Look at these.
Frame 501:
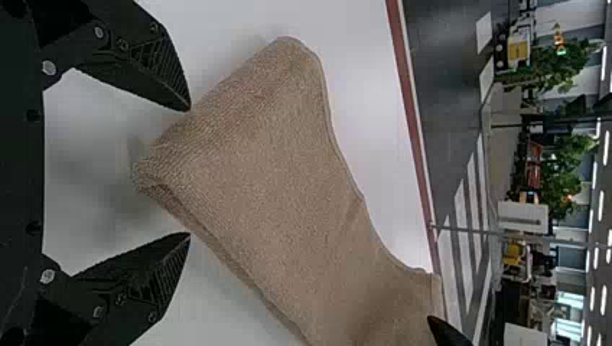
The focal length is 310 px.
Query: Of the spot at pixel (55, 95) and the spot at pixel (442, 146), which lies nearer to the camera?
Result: The spot at pixel (55, 95).
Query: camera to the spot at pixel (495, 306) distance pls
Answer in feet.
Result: 24.6 feet.
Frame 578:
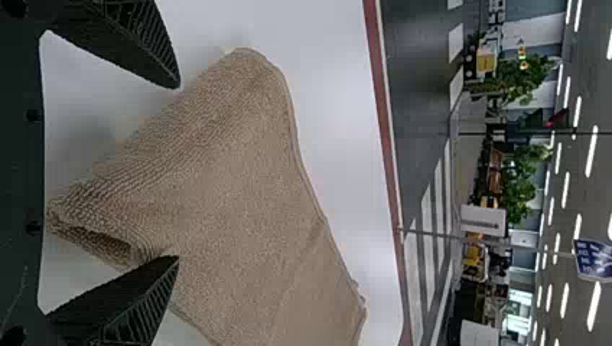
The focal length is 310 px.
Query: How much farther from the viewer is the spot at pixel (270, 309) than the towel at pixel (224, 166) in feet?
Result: 0.2 feet.
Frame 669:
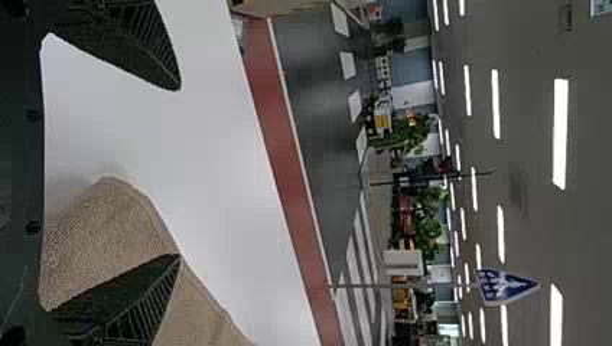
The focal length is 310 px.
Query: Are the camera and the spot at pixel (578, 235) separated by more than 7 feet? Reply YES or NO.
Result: YES.
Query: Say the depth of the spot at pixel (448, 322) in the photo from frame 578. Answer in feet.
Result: 23.4 feet.
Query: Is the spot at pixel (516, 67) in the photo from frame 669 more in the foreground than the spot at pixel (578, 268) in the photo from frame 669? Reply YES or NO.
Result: NO.
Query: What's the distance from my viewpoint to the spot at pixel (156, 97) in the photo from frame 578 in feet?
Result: 0.7 feet.
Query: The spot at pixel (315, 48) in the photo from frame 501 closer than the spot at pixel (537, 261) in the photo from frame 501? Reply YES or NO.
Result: YES.
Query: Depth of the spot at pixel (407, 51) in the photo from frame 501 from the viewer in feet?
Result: 9.4 feet.
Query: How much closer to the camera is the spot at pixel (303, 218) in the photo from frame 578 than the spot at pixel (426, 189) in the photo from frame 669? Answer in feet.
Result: 35.1 feet.
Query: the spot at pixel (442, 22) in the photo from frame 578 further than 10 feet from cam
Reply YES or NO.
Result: YES.
